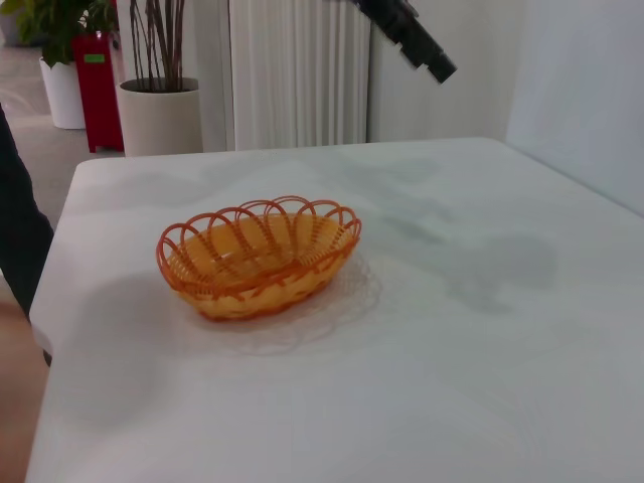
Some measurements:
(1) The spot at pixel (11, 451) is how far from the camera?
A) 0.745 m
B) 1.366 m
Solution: B) 1.366 m
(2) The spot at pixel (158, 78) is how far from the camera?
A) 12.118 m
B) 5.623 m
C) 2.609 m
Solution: C) 2.609 m
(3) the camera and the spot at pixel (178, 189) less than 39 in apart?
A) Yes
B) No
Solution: A) Yes
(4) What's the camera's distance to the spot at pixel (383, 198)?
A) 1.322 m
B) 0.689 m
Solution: B) 0.689 m
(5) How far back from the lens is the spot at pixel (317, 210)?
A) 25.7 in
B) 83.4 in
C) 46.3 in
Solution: A) 25.7 in
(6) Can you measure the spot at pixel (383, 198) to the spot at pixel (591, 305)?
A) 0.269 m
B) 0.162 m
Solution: A) 0.269 m
